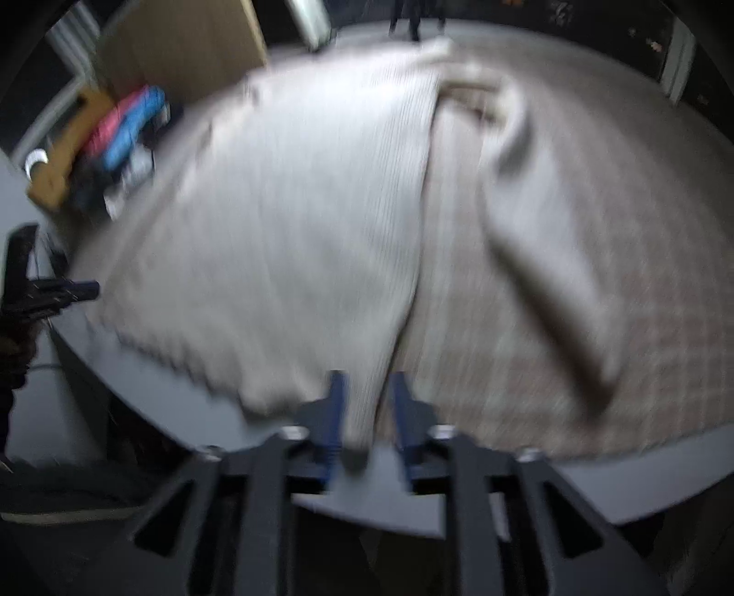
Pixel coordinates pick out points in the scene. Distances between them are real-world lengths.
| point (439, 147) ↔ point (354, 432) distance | 22.9 cm |
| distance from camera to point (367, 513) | 13.9 cm |
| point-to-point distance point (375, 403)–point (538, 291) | 12.1 cm |
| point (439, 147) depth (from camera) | 21.2 cm |
